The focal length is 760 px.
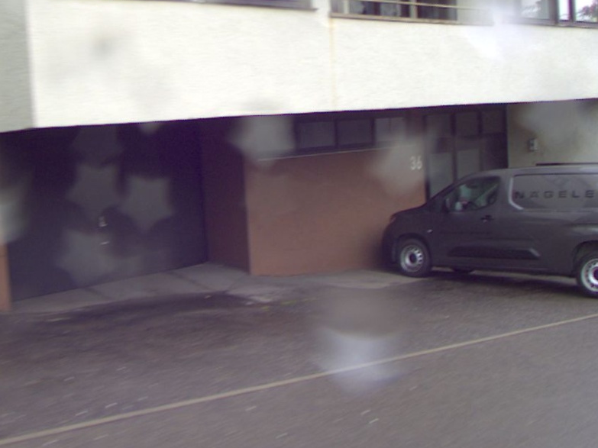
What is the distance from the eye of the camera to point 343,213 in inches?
540

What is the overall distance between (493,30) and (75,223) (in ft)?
25.6

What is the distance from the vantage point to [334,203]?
13.6 meters

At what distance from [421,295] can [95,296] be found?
464 cm

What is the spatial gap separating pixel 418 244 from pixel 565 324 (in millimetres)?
4744

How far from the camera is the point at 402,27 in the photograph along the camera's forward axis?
468 inches

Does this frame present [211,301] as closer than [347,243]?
Yes

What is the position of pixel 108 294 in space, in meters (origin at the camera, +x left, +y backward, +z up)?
(2.76, -10.80, -0.99)

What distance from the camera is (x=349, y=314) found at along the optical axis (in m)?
9.50

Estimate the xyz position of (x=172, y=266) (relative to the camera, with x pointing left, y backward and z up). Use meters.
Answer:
(2.10, -12.43, -0.68)

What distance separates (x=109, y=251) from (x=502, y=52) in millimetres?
7606

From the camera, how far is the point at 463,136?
56.9 ft

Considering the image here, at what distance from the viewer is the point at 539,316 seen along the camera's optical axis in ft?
30.6

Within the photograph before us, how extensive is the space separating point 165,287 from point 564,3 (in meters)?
10.2

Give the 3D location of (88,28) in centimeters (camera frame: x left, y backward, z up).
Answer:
(233, -812, 209)

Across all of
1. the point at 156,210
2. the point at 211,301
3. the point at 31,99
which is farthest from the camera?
the point at 156,210

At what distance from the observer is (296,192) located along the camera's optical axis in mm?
12866

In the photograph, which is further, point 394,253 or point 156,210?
point 394,253

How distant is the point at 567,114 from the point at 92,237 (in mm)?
11265

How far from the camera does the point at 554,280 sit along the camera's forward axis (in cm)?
1312

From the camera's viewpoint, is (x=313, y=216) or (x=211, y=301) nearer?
(x=211, y=301)

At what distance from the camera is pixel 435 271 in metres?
14.1

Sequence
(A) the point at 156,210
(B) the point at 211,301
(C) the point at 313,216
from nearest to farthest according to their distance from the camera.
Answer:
(B) the point at 211,301
(A) the point at 156,210
(C) the point at 313,216
